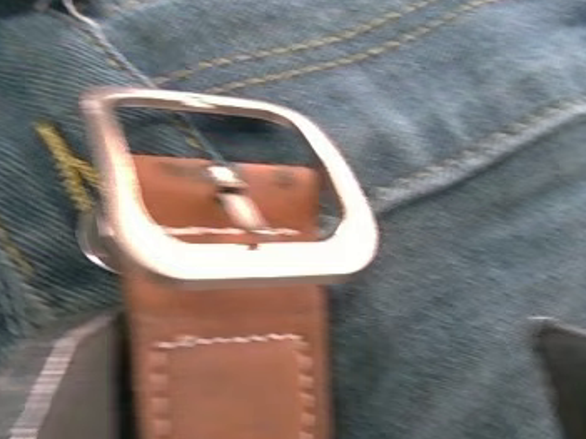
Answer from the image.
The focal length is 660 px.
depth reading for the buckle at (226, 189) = 10.6 cm
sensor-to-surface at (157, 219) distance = 10.1 cm
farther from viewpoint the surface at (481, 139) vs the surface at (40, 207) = the surface at (481, 139)
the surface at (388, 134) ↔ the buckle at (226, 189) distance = 4.4 cm
